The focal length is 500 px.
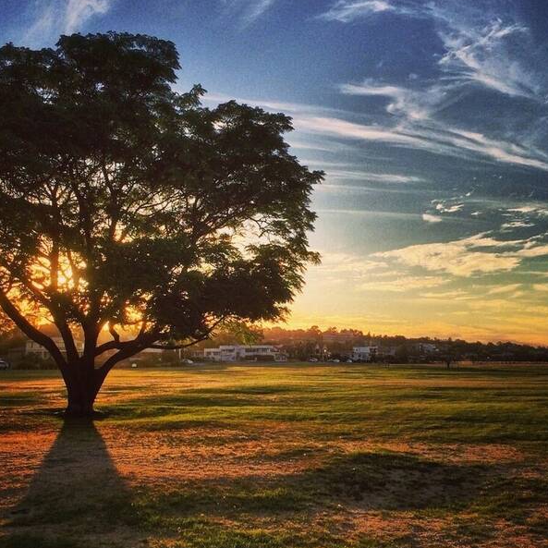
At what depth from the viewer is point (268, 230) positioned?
2606cm

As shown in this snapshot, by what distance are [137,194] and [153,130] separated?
3.29 metres

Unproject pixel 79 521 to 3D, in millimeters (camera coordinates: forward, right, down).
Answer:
(9540, -3764, 4782)

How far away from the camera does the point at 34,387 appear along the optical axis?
4441cm

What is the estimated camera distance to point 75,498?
10.9m

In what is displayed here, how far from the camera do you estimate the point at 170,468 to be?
13959 millimetres

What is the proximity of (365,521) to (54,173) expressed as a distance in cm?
1729

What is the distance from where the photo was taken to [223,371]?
75.6 metres

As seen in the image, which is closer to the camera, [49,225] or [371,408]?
[49,225]

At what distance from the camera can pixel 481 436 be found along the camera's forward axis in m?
18.6

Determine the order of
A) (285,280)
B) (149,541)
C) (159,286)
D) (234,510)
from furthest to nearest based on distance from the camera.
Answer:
(285,280), (159,286), (234,510), (149,541)

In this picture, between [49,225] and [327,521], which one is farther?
[49,225]

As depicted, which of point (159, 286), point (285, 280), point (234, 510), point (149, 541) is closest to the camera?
point (149, 541)

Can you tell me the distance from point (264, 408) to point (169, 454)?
39.8 feet

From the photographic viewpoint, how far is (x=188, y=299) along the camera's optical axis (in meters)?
19.0

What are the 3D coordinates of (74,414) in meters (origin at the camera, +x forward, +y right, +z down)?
(25.14, -10.06, 7.09)

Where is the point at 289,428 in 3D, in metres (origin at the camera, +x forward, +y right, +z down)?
(21.27, 0.67, 6.62)

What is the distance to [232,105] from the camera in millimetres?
23840

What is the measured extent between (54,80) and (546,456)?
2351cm

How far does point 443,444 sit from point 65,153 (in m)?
18.5

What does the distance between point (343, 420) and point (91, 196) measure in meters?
15.4

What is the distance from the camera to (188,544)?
27.6 feet

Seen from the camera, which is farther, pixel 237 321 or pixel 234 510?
pixel 237 321
